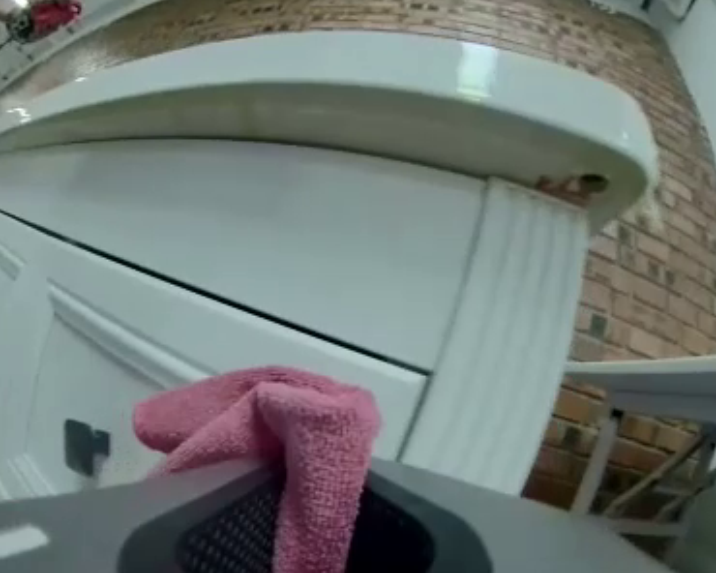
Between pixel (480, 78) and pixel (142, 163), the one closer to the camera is pixel (480, 78).
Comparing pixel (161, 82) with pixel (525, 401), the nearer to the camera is pixel (525, 401).
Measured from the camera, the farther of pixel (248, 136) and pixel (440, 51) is pixel (248, 136).
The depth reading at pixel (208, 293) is 13.4 cm.
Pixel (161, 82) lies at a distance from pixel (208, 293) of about 13.5 cm.
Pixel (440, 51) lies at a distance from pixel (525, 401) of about 15.1 cm.
